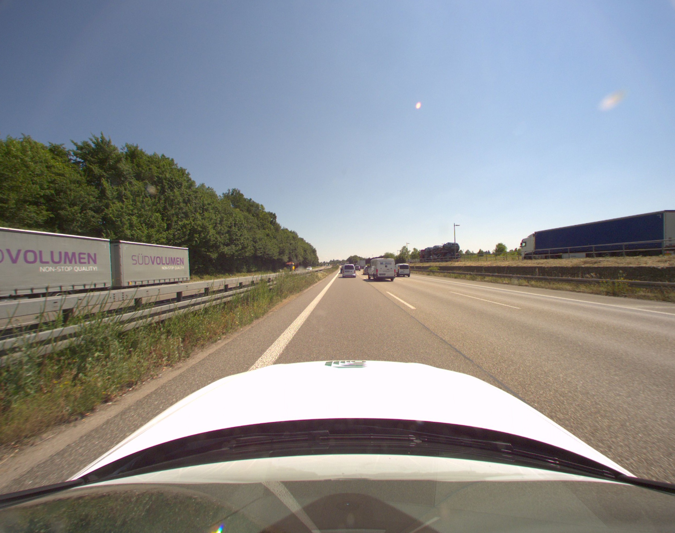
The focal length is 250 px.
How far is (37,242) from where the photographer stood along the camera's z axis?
42.6 feet

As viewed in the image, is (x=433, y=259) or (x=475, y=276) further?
(x=433, y=259)

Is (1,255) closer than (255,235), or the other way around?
(1,255)

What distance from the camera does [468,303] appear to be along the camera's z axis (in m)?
10.3

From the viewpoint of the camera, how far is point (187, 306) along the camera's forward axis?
20.9 feet

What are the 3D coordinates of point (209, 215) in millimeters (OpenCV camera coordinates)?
(-24684, -9013, 46939)

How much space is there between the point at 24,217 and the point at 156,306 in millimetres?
29571

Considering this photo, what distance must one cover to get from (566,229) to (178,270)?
1654 inches

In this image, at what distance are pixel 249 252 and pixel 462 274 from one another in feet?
169

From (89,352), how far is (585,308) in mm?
13138

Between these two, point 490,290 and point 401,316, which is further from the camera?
point 490,290

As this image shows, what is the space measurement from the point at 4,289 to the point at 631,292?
29.3 metres

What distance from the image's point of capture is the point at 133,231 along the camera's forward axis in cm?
3087

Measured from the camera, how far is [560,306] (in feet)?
30.8

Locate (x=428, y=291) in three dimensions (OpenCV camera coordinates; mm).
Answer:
(5335, 1580, 15557)

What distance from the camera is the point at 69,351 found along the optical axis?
11.1 feet

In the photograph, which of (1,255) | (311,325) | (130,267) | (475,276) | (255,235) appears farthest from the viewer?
(255,235)

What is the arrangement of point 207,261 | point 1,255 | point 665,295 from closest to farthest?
point 665,295
point 1,255
point 207,261

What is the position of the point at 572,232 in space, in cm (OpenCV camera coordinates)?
(2589, -366, 2841)

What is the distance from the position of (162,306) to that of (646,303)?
655 inches

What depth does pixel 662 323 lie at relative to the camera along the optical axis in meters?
6.56

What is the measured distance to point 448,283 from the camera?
2260 cm

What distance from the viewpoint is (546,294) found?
42.2ft
